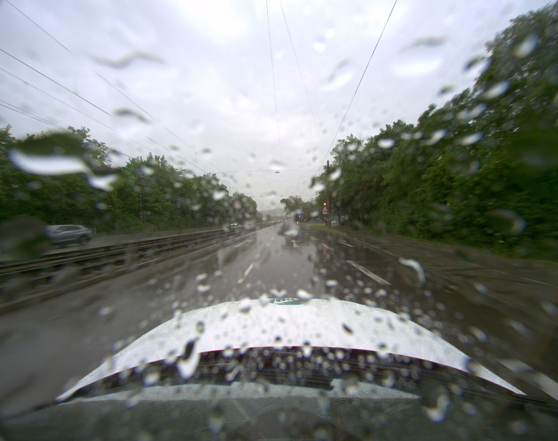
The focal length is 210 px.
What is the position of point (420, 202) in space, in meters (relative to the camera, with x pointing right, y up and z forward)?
(8.93, 1.04, 13.53)

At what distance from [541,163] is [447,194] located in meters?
4.56

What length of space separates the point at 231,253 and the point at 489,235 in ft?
37.0

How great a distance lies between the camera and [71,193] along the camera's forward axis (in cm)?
2317

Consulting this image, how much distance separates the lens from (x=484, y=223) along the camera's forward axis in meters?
8.31

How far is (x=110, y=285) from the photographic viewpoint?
5256 mm

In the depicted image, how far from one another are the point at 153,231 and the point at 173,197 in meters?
12.4

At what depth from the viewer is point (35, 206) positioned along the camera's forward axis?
2039 centimetres

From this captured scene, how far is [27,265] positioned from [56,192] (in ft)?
68.9

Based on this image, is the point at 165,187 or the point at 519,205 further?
the point at 165,187

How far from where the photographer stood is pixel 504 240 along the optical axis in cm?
790

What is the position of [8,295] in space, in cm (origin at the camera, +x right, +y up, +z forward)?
(-565, -155, 430)

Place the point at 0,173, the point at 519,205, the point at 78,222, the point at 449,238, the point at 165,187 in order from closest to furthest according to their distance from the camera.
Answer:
the point at 519,205, the point at 449,238, the point at 0,173, the point at 78,222, the point at 165,187

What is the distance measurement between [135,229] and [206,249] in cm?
3104

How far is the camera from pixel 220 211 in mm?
76013

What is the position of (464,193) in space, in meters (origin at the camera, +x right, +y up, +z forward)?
(7.85, 1.09, 9.04)

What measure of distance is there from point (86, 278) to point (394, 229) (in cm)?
2032

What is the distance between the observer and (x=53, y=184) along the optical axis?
21.4m

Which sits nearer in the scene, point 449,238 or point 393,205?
point 449,238

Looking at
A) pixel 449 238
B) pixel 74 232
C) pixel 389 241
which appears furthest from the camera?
pixel 74 232

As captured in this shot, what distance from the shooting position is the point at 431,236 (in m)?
13.2

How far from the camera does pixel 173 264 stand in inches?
318

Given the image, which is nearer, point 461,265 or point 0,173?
point 461,265
